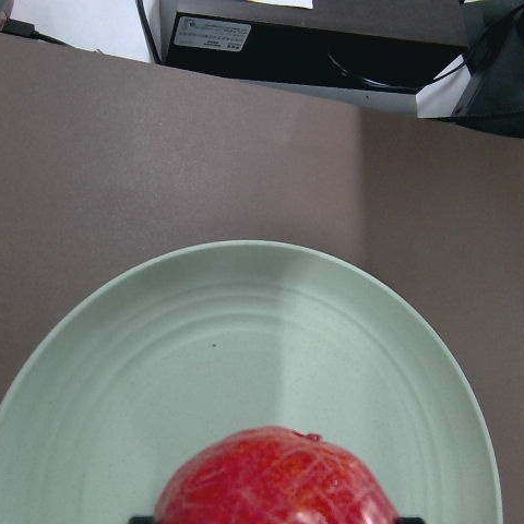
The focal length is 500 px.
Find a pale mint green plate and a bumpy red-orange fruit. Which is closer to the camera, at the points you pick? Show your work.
Pale mint green plate: at (210, 349), depth ≈ 24.4 cm
Bumpy red-orange fruit: at (275, 480), depth ≈ 17.1 cm
Compare the depths: 17.1 < 24.4
Closer: bumpy red-orange fruit
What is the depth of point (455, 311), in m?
0.29
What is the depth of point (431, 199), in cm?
30.6
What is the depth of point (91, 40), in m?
0.39
